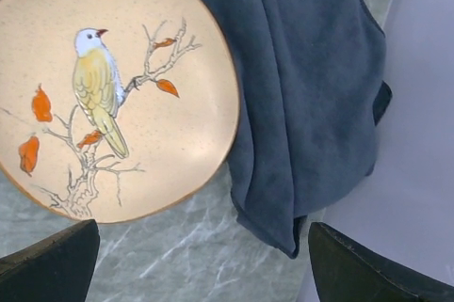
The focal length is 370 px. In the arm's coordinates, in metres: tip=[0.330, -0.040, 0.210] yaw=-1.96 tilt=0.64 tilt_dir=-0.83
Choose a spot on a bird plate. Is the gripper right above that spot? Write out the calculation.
Bird plate: pixel (104, 84)
Going straight down, the gripper lands at: (146, 142)
Offset right in the picture ≈ -0.031 m
Offset up in the picture ≈ 0.049 m
Picture right, in the arm's axes = (cos(yaw), sin(yaw)) = (cos(-1.96), sin(-1.96)) = (-0.379, -0.925)
Picture up, in the arm's axes = (-sin(yaw), cos(yaw)) = (0.925, -0.379)
Move = offset right × picture right + offset up × picture up = -0.031 × (-0.379, -0.925) + 0.049 × (0.925, -0.379) = (0.057, 0.010) m
New position = tip + move = (0.330, -0.040) + (0.057, 0.010) = (0.387, -0.030) m
Distance to move = √(0.057² + 0.010²) = 0.058 m
Lined up (within 0.02 m)? 0.058 ≥ 0.02, so no
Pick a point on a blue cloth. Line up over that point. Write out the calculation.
Blue cloth: pixel (306, 41)
Going straight down, the gripper lands at: (146, 142)
Offset right in the picture ≈ 0.153 m
Offset up in the picture ≈ 0.083 m
Picture right, in the arm's axes = (cos(yaw), sin(yaw)) = (cos(-1.96), sin(-1.96)) = (-0.379, -0.925)
Picture up, in the arm's axes = (-sin(yaw), cos(yaw)) = (0.925, -0.379)
Move = offset right × picture right + offset up × picture up = 0.153 × (-0.379, -0.925) + 0.083 × (0.925, -0.379) = (0.019, -0.173) m
New position = tip + move = (0.330, -0.040) + (0.019, -0.173) = (0.349, -0.213) m
Distance to move = √(0.019² + (-0.173)²) = 0.174 m
Lined up already (within 0.02 m)? 0.174 ≥ 0.02, so no
